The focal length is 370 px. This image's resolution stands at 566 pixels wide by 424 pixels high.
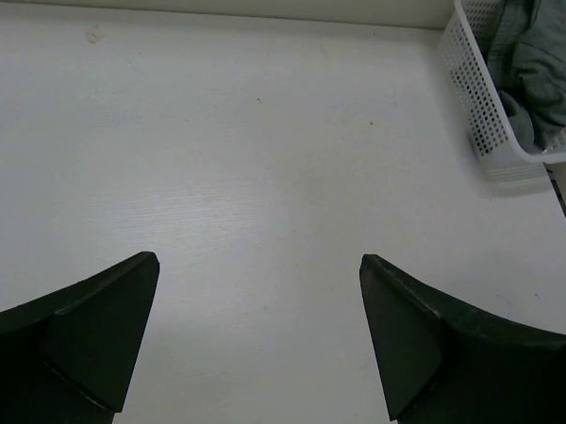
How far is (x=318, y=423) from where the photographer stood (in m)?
0.484

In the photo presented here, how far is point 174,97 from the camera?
55.6cm

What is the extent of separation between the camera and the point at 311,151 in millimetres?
605

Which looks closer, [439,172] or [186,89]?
[186,89]

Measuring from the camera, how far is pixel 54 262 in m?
0.441

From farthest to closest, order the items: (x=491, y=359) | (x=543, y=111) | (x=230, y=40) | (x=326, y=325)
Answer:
(x=543, y=111) → (x=230, y=40) → (x=326, y=325) → (x=491, y=359)

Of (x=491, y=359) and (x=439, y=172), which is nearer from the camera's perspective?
(x=491, y=359)

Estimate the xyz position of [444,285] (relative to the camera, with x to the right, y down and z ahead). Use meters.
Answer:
(0.265, 0.120, 0.611)

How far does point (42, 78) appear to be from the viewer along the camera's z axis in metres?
0.502

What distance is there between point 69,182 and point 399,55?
62.9cm

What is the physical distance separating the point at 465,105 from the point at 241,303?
57.1 cm

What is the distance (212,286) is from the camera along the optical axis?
492 mm

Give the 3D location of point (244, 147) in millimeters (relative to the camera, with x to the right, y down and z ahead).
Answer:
(-59, -99, 569)

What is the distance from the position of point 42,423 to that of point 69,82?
55.2 centimetres

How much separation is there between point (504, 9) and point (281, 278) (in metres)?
0.659

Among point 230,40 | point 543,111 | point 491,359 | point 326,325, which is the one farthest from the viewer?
point 543,111

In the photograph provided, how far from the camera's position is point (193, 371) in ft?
1.492

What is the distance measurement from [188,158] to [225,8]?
0.279 m

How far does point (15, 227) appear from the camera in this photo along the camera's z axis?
439 mm

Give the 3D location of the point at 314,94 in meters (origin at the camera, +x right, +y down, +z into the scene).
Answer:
(0.054, -0.201, 0.640)

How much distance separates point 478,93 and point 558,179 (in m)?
0.285

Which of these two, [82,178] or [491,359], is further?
[82,178]

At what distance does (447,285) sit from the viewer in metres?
0.602
